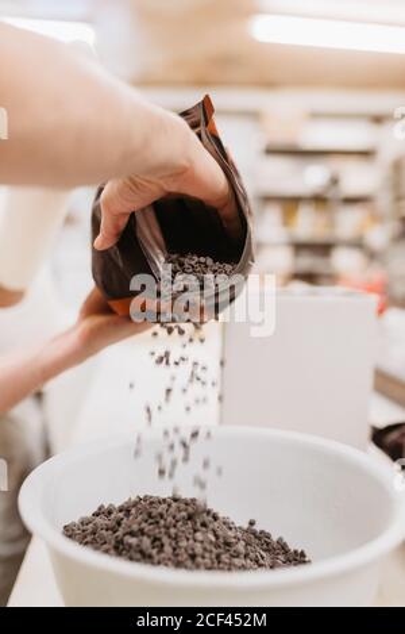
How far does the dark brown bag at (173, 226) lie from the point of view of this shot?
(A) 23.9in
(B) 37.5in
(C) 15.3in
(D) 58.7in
B
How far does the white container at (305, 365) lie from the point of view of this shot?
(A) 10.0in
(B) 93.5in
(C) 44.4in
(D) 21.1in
C
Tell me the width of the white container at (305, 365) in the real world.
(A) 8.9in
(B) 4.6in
A
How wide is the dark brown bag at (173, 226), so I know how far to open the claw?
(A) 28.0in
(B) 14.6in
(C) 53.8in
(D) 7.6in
D
